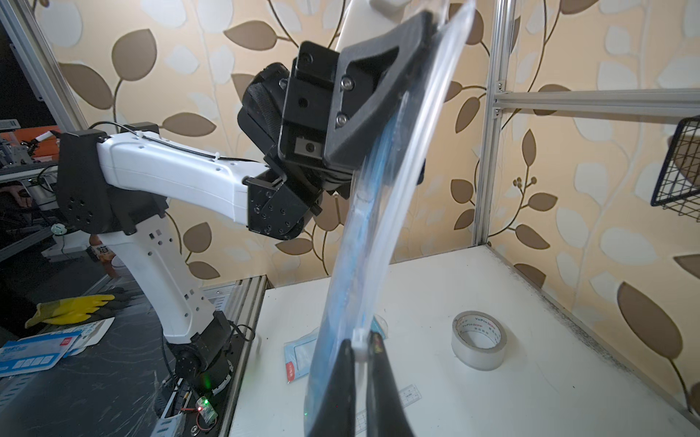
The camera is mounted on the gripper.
What's the distance between the gripper's fingertips and the ruler located at x=409, y=395, in meters?
0.430
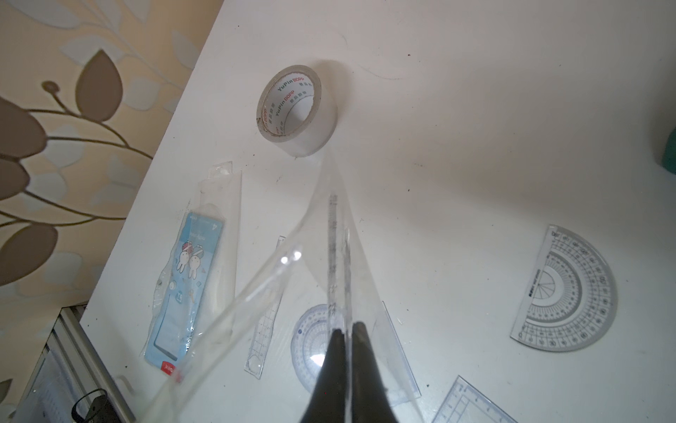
What's the distance between the gripper's fingertips and the tape roll, in meters?
0.322
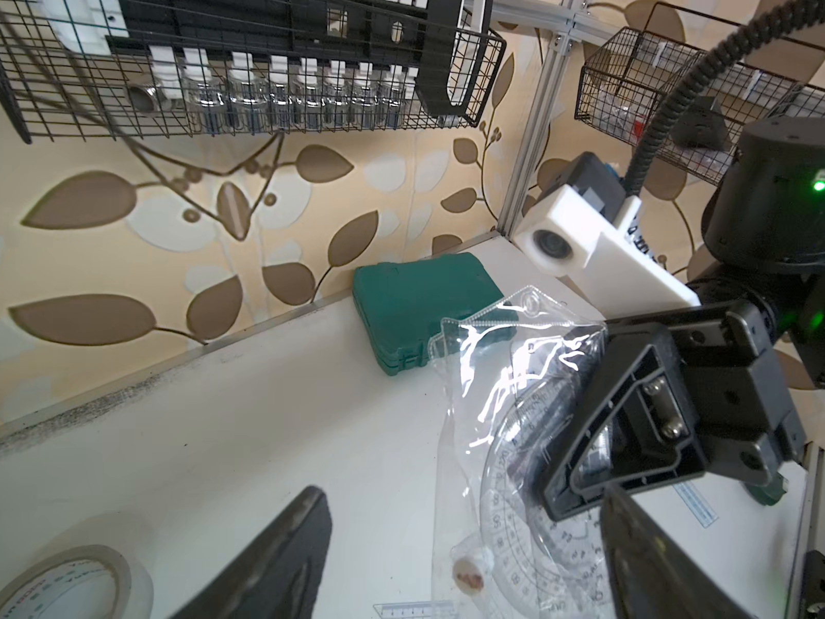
What's the distance between the gripper's fingertips and the tape roll located at x=85, y=583, in meters?
0.436
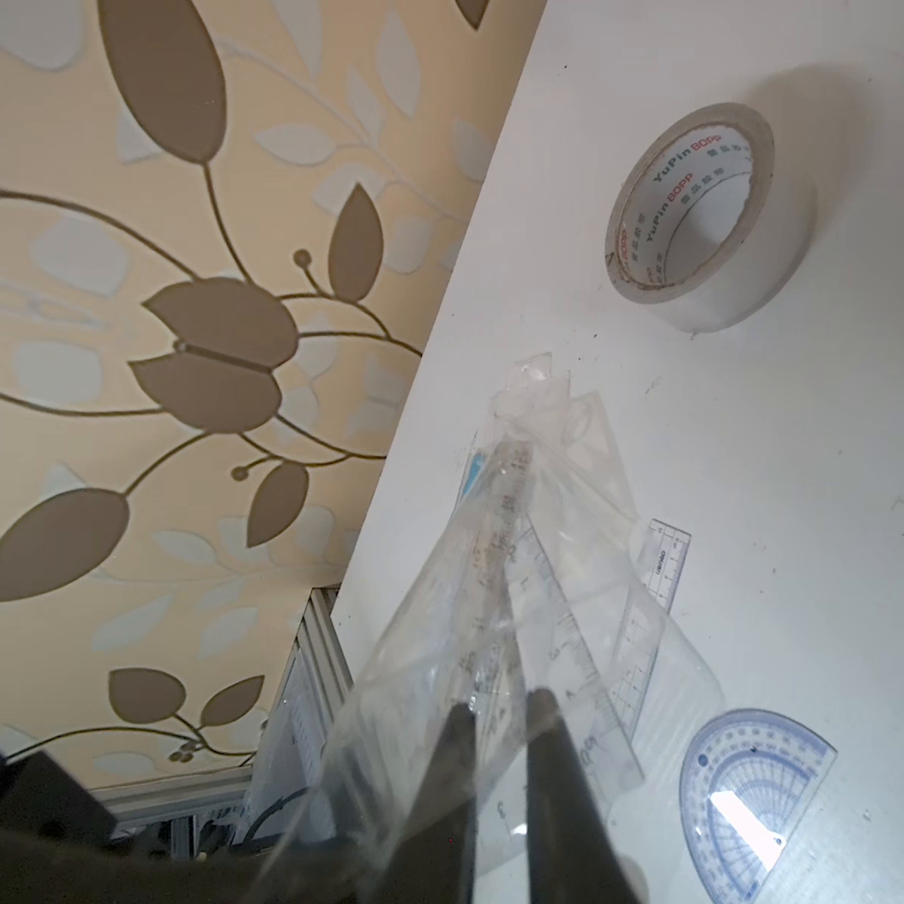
What's the distance between the gripper's fingertips and the tape roll, in meters?
0.297
